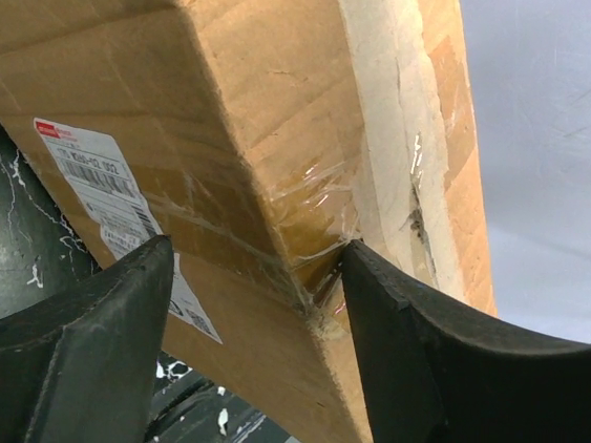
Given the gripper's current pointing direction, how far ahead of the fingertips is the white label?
5.0 centimeters
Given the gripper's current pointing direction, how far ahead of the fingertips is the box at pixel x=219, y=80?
0.5 centimeters
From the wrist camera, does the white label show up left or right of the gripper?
Left
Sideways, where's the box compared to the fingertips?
0.7 centimeters to the left
